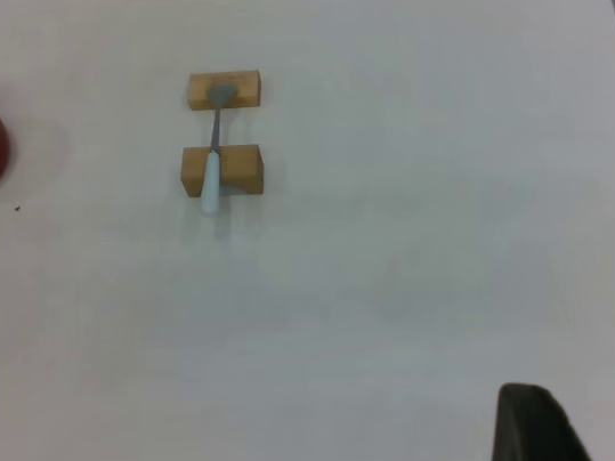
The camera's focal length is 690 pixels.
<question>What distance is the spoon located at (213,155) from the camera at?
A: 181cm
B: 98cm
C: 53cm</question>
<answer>C</answer>
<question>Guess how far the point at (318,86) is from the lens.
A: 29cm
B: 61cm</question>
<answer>B</answer>
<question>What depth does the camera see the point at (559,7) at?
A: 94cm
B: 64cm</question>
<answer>B</answer>
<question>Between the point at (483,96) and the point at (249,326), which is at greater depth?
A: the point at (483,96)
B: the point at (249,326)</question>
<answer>A</answer>
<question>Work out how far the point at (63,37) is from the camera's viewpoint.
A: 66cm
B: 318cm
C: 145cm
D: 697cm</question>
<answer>A</answer>
